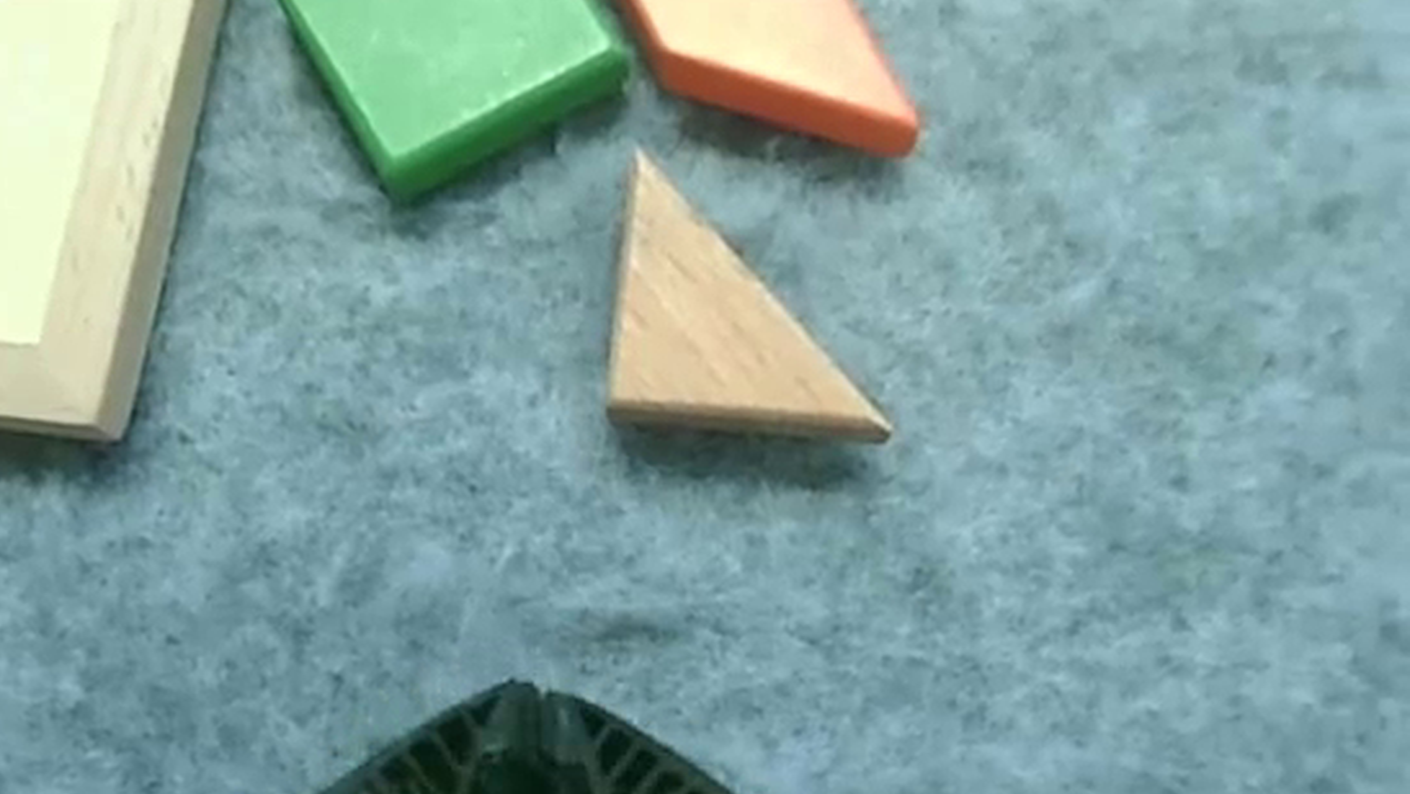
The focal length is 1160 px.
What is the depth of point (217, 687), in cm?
14.5
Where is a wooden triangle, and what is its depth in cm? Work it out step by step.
Location: (707, 338)
Edges: (623, 421), (768, 289)
Apparent span = sqrt((768 - 623)^2 + (421 - 289)^2) = 196 px
Physical span ≈ 2.5 cm
Distance = focal length * physical span / apparent span = 1160 * 2.5 / 196 = 14.8 cm
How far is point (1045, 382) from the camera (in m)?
0.152
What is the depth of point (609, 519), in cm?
14.9
